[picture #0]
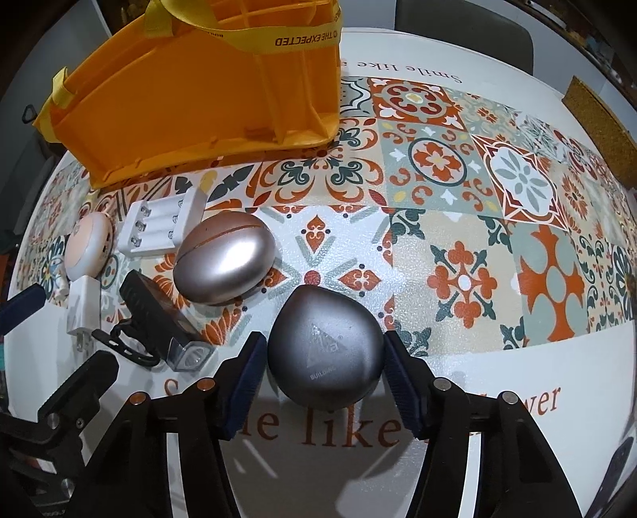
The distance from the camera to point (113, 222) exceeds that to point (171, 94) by 0.06m.
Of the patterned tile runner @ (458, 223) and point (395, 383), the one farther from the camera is the patterned tile runner @ (458, 223).
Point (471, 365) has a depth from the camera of 0.12m.
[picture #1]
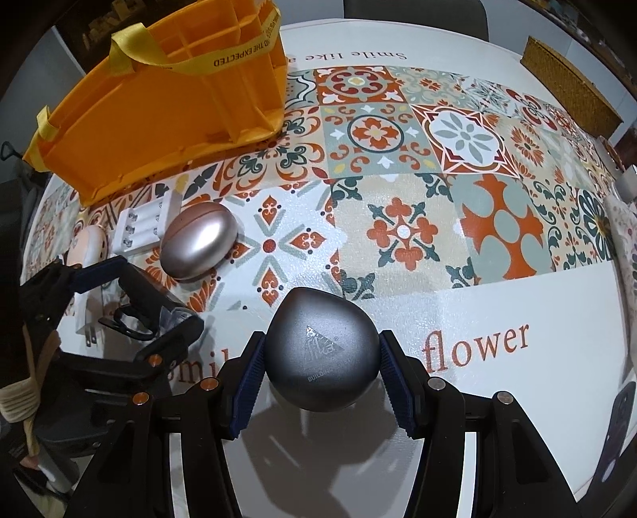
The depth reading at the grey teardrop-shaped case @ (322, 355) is 0.10m.
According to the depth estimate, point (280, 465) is 0.12m from the camera.
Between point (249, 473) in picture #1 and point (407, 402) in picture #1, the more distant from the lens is point (249, 473) in picture #1.
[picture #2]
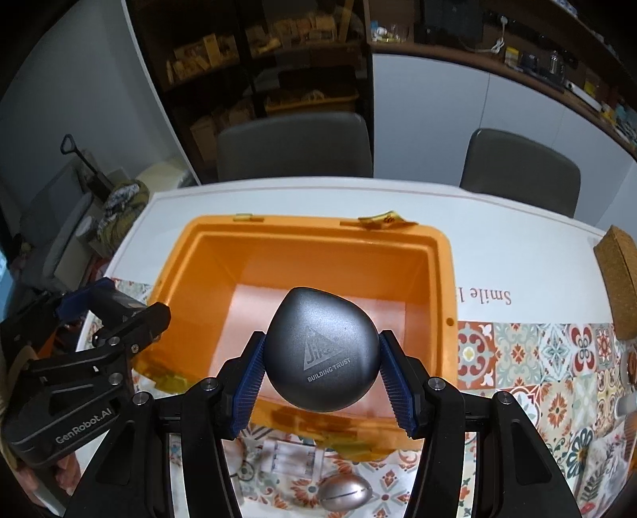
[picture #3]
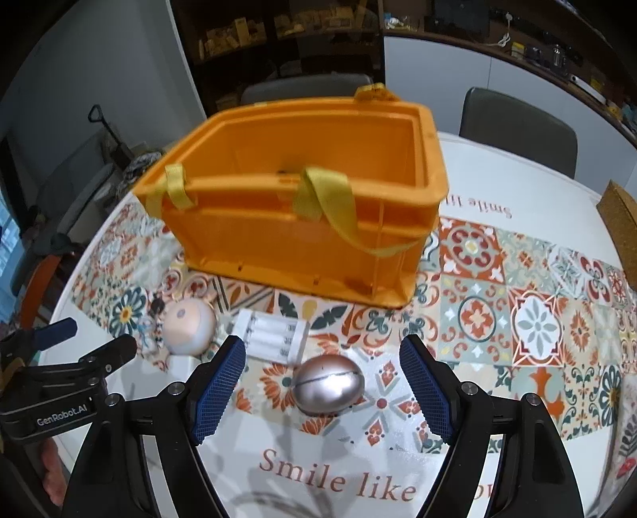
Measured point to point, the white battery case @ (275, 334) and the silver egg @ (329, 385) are 0.08m apart.
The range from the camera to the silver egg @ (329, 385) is 0.19m.
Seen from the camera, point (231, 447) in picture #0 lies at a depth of 0.11m.
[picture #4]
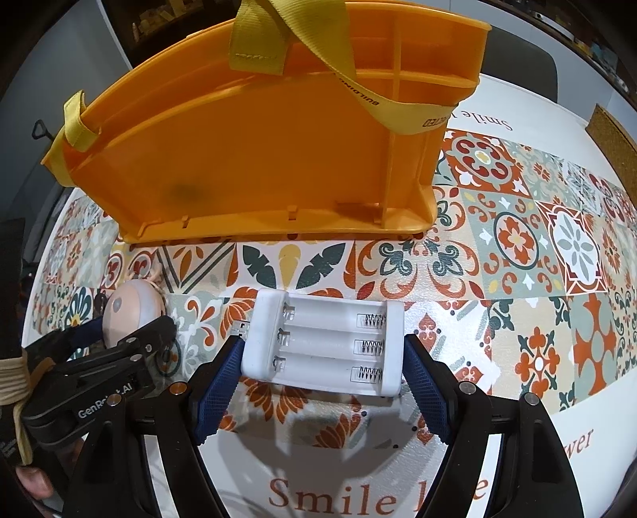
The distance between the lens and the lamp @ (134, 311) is 0.14m.
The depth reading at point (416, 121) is 0.08m.
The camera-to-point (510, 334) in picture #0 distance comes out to 0.12m.
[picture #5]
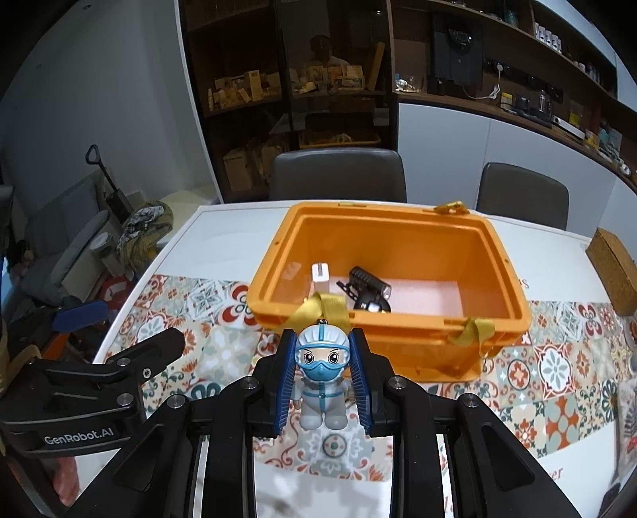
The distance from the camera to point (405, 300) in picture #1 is 0.15m.
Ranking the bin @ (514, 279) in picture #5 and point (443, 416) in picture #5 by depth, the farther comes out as the bin @ (514, 279) in picture #5.
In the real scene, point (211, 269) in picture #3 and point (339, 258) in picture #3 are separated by 0.17m, point to point.
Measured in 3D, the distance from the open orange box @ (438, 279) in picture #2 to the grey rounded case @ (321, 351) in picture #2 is 0.15m.
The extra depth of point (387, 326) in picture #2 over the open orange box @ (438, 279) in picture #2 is 0.11m.
